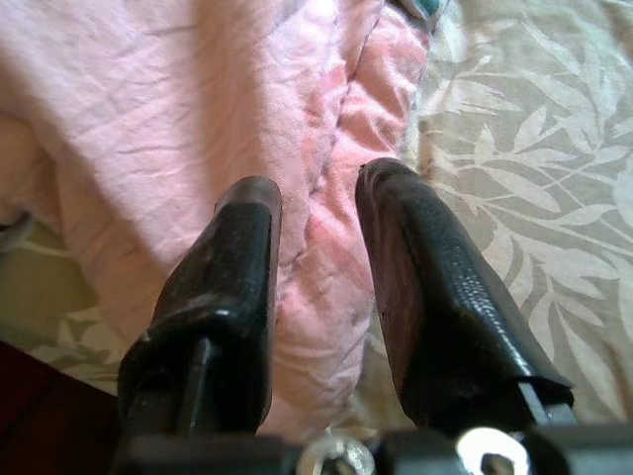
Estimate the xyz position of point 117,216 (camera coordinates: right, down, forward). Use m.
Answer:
(-0.084, -0.008, 0.169)

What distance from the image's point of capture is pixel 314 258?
17.2cm

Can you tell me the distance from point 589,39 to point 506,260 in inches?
7.43

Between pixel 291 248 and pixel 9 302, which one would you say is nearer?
pixel 291 248

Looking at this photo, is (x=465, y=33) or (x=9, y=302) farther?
(x=465, y=33)

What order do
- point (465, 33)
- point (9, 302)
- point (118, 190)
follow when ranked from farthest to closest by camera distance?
point (465, 33), point (9, 302), point (118, 190)

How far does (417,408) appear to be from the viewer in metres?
0.08

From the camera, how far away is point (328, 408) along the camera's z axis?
183mm

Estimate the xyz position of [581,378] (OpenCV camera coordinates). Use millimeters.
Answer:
(130, 69, 188)

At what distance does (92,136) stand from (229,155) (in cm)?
5.7

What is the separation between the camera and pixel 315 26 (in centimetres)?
20.9

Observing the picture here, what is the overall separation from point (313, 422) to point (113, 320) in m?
0.12

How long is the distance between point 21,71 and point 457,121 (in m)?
0.22

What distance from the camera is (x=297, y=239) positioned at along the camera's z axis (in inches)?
6.71

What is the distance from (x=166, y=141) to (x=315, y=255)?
86 millimetres

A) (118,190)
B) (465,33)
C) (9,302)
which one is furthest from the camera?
(465,33)

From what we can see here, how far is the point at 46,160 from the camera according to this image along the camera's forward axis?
185mm

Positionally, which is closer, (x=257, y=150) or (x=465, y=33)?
(x=257, y=150)

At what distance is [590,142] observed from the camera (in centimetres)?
23.7

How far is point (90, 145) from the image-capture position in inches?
6.48

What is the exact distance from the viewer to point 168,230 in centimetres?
17.0

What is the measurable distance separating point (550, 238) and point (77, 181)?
0.776 feet

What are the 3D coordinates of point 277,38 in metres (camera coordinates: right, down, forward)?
(-0.017, -0.095, 0.190)
